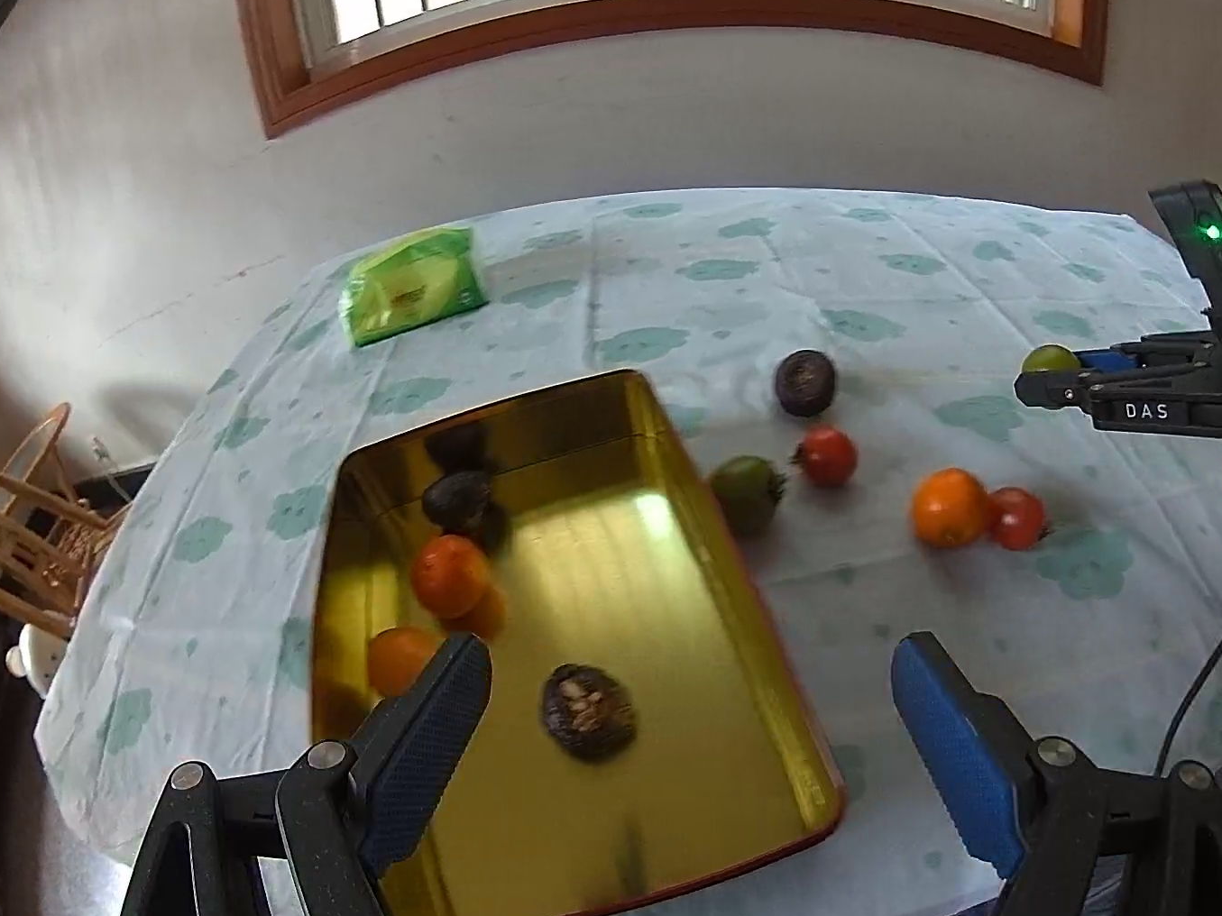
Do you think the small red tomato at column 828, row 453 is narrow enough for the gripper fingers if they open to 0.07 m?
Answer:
Yes.
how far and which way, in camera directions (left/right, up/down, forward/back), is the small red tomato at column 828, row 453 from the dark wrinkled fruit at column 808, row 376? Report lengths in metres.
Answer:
right by 0.001, down by 0.048, back by 0.040
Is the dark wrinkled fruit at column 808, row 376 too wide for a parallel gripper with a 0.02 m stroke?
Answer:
Yes.
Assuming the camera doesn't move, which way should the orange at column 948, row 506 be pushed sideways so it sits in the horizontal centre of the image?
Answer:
left
